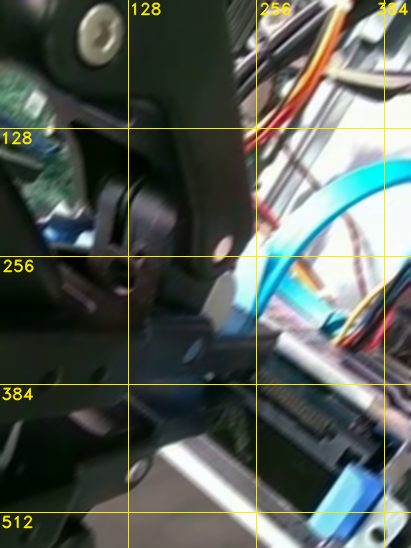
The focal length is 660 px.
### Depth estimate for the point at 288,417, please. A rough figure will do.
Around 16 cm.

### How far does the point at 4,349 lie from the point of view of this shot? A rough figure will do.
Around 7 cm.

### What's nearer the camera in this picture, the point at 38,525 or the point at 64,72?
The point at 64,72.

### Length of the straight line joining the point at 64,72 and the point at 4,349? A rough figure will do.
Around 3 cm.

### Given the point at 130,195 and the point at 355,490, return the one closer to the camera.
The point at 130,195.

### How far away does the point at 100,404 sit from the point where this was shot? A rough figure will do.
Around 9 cm.

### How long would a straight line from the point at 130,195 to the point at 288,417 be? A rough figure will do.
Around 7 cm.

